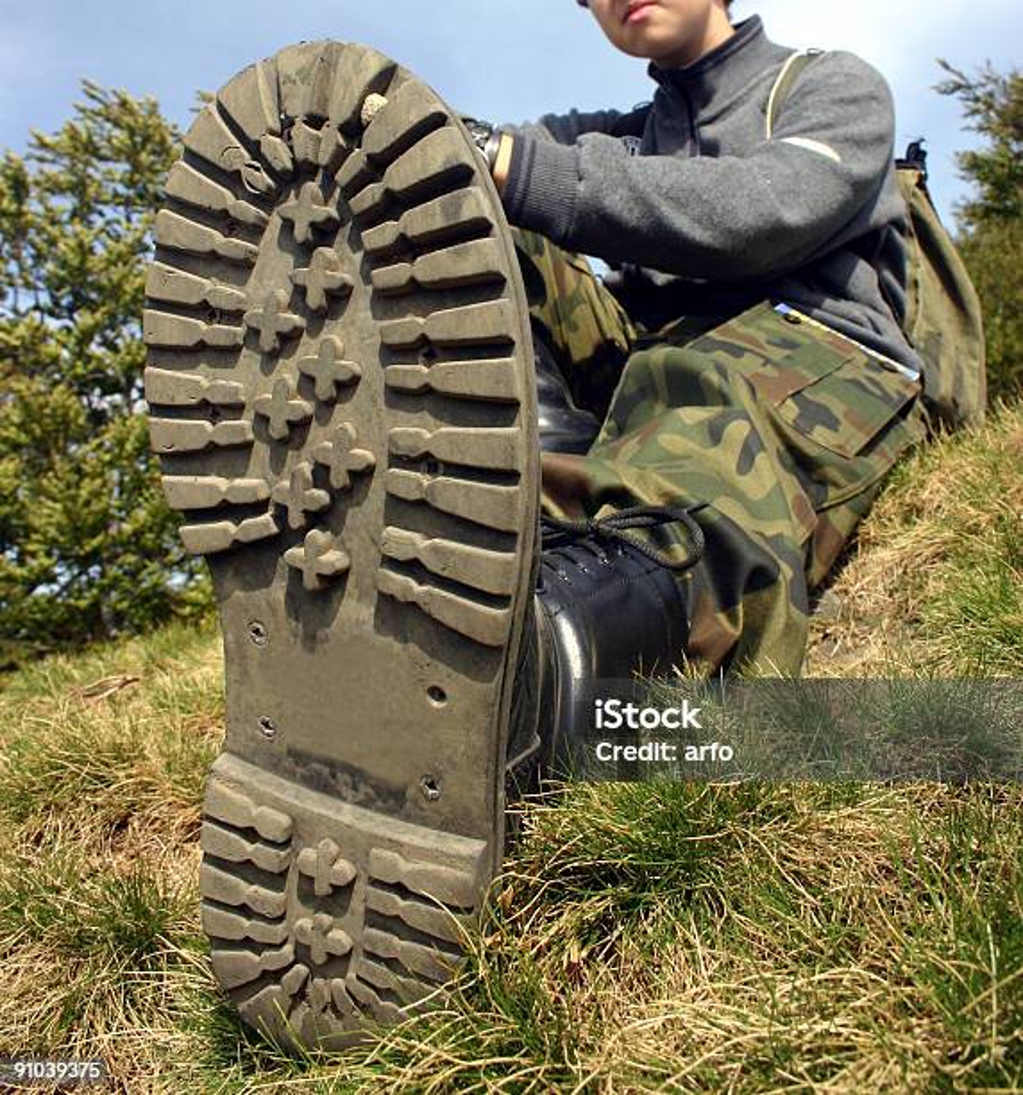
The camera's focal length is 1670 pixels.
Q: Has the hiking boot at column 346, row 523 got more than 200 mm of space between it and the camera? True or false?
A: true
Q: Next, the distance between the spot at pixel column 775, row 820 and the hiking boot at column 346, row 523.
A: 164 mm
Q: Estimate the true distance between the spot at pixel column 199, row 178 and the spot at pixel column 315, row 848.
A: 214 mm
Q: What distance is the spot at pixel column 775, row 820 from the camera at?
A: 526 mm
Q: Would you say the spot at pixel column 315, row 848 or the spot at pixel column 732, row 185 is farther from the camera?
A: the spot at pixel column 732, row 185
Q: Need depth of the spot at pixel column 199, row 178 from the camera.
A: 530 mm
